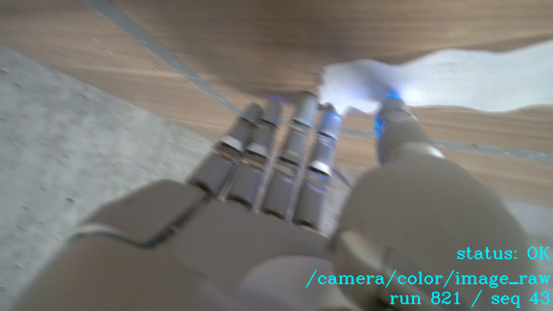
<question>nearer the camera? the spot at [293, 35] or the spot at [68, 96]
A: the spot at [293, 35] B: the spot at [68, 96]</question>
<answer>A</answer>
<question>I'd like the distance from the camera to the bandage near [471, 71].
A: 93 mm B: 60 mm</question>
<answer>A</answer>
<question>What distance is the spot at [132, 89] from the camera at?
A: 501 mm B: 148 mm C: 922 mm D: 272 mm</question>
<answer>D</answer>
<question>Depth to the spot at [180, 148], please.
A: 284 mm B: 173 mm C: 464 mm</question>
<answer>C</answer>
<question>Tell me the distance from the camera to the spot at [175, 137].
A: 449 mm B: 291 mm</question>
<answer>A</answer>
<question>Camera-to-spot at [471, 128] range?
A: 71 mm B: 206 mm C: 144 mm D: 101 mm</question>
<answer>C</answer>
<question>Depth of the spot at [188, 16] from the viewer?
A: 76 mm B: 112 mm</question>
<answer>B</answer>
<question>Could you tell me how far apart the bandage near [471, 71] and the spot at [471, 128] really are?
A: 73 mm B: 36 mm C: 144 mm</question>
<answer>A</answer>
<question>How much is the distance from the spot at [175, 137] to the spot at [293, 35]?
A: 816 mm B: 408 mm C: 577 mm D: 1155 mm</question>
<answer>B</answer>
